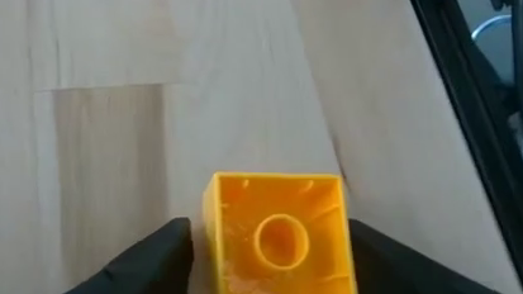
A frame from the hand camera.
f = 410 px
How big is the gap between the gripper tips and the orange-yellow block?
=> 13 millimetres.
